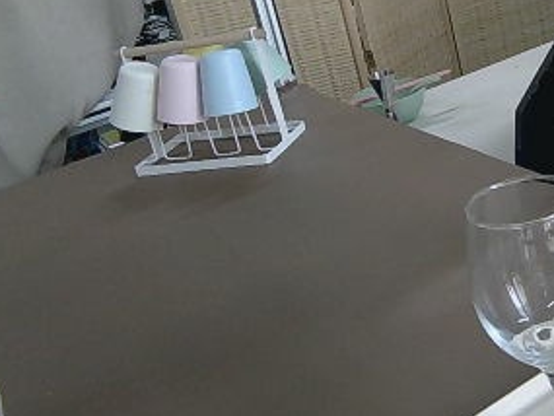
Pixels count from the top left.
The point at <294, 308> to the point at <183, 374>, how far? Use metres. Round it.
0.12

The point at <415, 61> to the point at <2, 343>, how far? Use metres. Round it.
1.51

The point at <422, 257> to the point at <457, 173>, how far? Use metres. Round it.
0.20

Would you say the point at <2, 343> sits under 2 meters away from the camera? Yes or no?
yes

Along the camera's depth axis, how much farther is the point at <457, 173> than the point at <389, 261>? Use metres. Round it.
0.15

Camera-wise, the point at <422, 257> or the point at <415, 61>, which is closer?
point at <422, 257>

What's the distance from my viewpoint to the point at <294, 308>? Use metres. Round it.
0.86

